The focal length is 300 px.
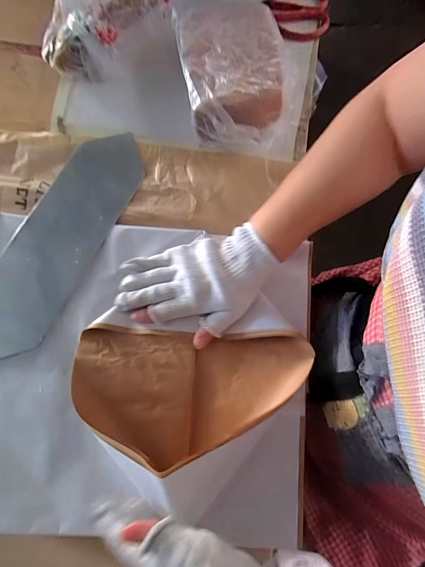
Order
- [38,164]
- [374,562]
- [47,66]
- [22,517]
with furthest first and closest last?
[47,66] → [38,164] → [374,562] → [22,517]

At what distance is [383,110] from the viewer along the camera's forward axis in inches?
12.42

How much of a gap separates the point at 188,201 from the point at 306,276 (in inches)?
7.18

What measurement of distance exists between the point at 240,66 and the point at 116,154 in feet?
0.619

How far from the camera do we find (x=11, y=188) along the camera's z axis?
42.4cm

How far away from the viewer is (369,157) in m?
0.329

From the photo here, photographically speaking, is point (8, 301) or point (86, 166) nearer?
point (8, 301)

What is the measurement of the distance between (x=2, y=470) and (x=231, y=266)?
33.4 centimetres

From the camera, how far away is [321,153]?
334 mm

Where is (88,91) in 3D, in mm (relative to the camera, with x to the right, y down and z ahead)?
(-176, -259, 481)

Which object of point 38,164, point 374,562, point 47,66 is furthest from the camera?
point 47,66

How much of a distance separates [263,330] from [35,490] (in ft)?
0.994

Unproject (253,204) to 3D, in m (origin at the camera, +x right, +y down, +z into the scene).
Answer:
(0.054, -0.093, 0.406)

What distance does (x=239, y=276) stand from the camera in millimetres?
330

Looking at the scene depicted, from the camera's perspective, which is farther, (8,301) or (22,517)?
(8,301)

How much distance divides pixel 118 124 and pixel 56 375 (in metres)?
0.354

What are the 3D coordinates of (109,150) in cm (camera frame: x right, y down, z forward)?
(-14.0, -17.1, 44.6)

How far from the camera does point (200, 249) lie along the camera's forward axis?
1.172ft

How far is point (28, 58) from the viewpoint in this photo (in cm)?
49.9

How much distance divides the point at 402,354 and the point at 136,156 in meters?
0.405

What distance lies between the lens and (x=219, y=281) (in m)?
0.328

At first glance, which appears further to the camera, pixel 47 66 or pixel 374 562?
pixel 47 66

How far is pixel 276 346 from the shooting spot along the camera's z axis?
1.106 feet
